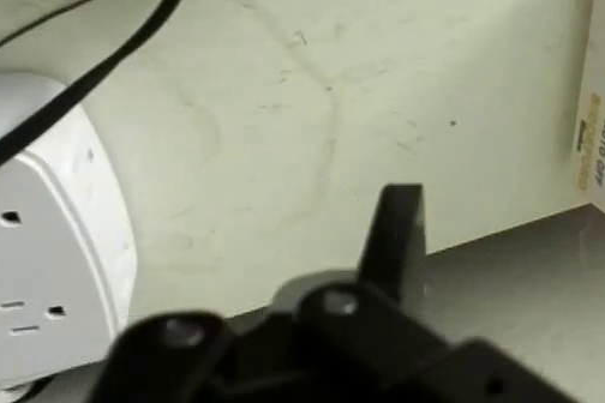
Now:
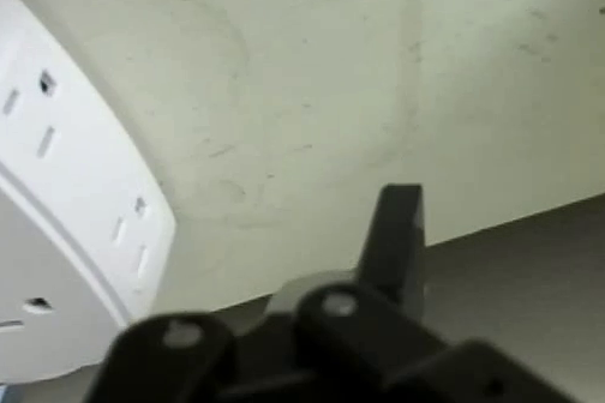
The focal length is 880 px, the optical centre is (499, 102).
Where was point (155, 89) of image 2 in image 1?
[148, 165]
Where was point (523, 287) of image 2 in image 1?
hidden
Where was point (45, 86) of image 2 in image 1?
[90, 157]
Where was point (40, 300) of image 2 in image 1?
[58, 308]
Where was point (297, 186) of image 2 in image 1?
[231, 240]
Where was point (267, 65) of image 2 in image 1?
[230, 151]
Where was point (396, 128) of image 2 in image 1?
[309, 198]
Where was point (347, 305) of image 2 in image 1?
on the gripper
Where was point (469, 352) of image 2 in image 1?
on the gripper
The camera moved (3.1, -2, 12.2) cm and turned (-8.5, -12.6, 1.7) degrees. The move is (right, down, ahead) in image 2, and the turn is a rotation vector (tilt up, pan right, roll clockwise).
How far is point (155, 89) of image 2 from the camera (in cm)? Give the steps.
In image 1: (148, 165)
Lens distortion: small
Without the rotation = (148, 165) rotated by (8.5, 12.6, -1.7) degrees = (358, 41)
Disparity in x = 358 − 155 = 203 px
Pixels from centre = 358 − 499 = -141 px
Depth = (focal length × move right − pixels from centre × move ahead) ÷ disparity = (880 × 3.1 − (-141) × 12.2) ÷ 203 = (2728 − (-1720.2)) ÷ 203 = 4448.2 ÷ 203 = 21.9 cm
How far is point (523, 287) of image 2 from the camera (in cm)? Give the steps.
In image 1: hidden, so can't triangulate
Depth by eye ≈ 28.8 cm
